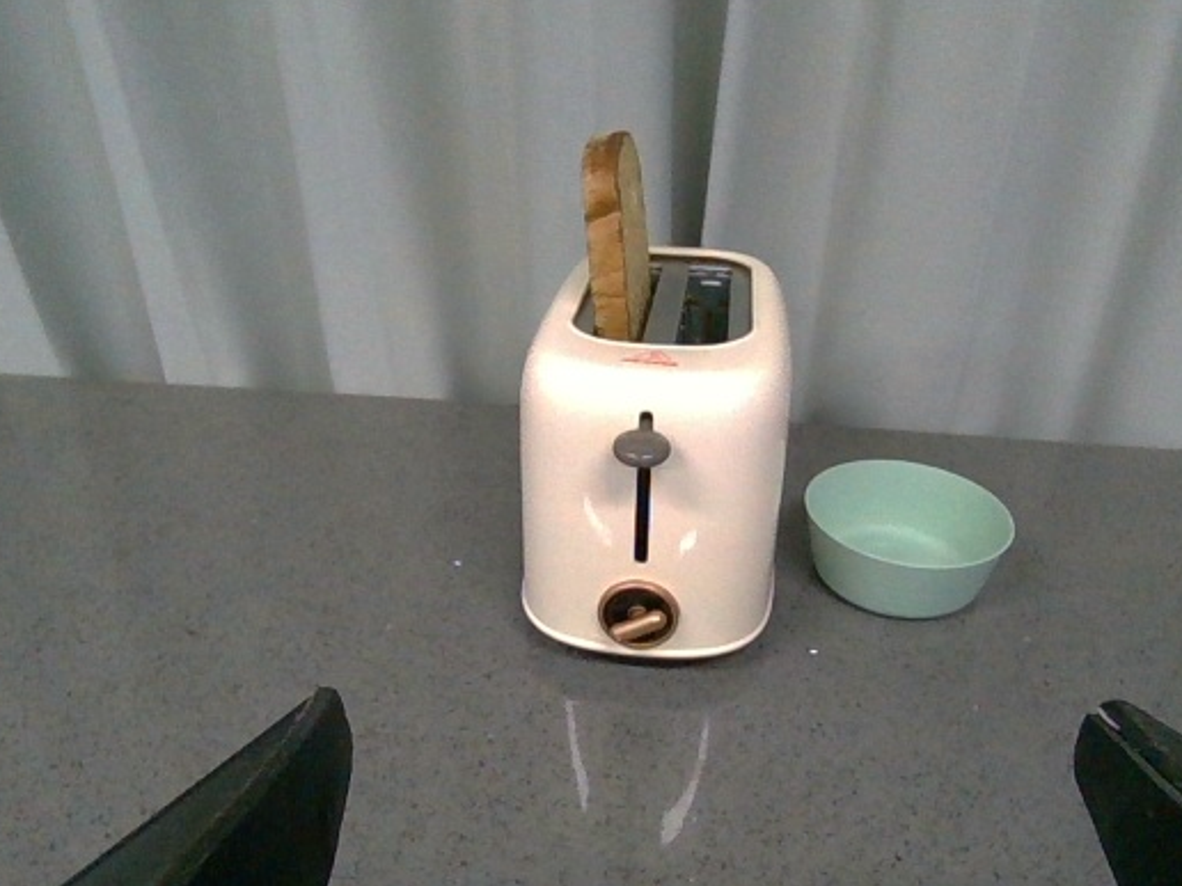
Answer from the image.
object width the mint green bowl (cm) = 11.4
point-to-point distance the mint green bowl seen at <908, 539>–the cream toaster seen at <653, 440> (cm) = 26.6
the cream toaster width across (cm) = 12.2
